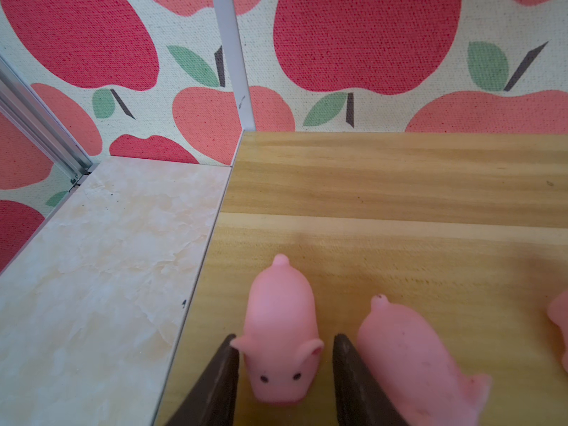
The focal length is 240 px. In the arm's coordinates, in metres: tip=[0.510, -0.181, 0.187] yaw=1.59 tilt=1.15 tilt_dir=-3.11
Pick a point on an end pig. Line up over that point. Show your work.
End pig: pixel (279, 331)
Where the gripper would land: (287, 343)
Gap right in the image ≈ -0.002 m
Gap up in the image ≈ 0.001 m
Image right, in the arm's axes = (cos(yaw), sin(yaw)) = (cos(1.59), sin(1.59)) = (-0.019, 1.000)
Image up, in the arm's axes = (-sin(yaw), cos(yaw)) = (-1.000, -0.019)
Move = gap right × image right + gap up × image up = -0.002 × (-0.019, 1.000) + 0.001 × (-1.000, -0.019) = (-0.001, -0.002) m
Goal = tip + move = (0.510, -0.181) + (-0.001, -0.002) = (0.509, -0.183) m
Length of the move = √((-0.001)² + (-0.002)²) = 0.002 m
Lined up already (within 0.02 m)? 0.002 < 0.02, so yes
